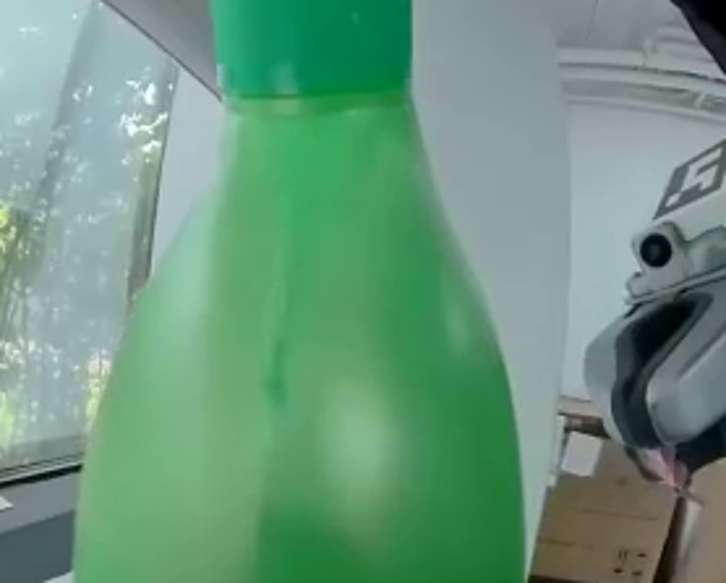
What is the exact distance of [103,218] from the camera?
1.227 feet

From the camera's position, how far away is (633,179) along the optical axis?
197.1 centimetres

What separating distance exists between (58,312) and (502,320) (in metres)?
0.401

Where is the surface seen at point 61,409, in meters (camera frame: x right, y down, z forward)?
(-0.297, 0.102, 0.311)

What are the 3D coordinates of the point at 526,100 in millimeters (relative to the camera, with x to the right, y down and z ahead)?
(127, -154, 305)

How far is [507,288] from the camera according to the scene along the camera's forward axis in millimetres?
281

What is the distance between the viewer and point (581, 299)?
1856mm

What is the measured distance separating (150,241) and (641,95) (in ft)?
8.801

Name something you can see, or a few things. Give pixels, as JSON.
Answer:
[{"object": "bottle", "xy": [293, 513]}]

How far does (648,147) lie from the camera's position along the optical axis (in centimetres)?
200.0

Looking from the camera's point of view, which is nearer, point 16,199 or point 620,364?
point 620,364

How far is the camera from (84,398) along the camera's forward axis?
329 millimetres

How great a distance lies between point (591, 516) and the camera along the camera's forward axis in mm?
824

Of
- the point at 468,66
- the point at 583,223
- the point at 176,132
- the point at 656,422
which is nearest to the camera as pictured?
the point at 656,422

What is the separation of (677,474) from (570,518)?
36.12 inches

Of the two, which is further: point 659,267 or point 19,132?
point 19,132

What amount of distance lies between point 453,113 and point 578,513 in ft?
3.206

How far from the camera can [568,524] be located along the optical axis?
2.724 ft
